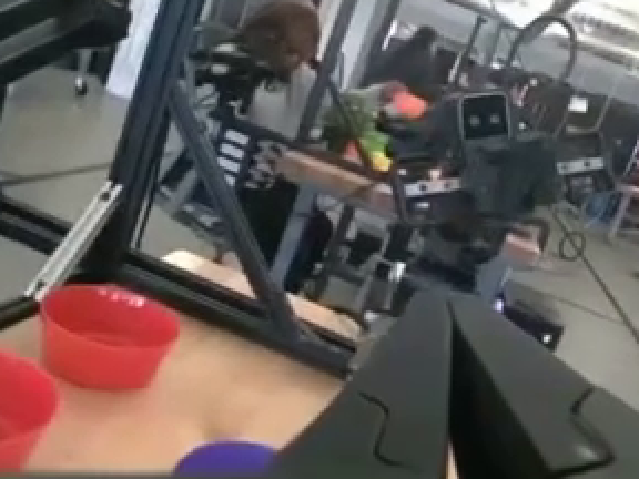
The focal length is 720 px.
the surface at 484,98 further from lens than the surface at 140,120
(Y/N)
N.
How far from the surface at 560,198 is the surface at 140,120? No need to be exact.
About 510 mm, straight-line.
In this picture, how far from the camera is the surface at 478,347? No need to be exact.
85 mm from the camera.
Depth reading at the surface at 196,322? No need to be exact.
About 910 mm.
The surface at 433,462 and the surface at 560,198: which one is nearer to the camera?
The surface at 433,462.
How far away from the viewer does the surface at 637,245 sit? No need to be exact.
4675 mm.
What is the direct line distance between the surface at 478,347 and the surface at 196,322? No need to be exact.
846 mm
